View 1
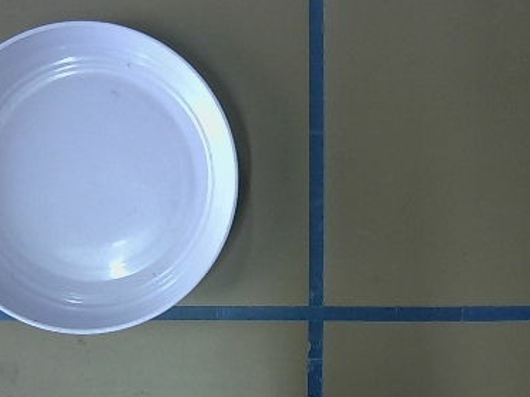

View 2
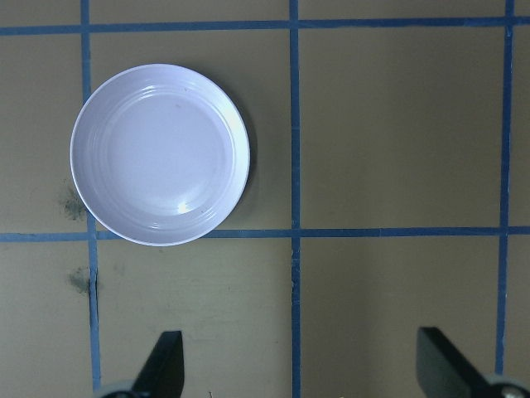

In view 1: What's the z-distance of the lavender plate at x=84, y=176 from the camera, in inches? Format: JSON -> {"estimate_in": 17.5}
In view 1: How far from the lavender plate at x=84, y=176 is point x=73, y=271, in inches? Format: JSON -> {"estimate_in": 2.5}
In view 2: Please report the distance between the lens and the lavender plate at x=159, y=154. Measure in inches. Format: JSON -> {"estimate_in": 17.5}
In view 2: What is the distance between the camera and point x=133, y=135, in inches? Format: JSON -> {"estimate_in": 17.4}
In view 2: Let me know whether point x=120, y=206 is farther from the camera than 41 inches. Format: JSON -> {"estimate": false}
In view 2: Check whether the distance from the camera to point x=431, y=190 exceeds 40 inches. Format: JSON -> {"estimate": false}
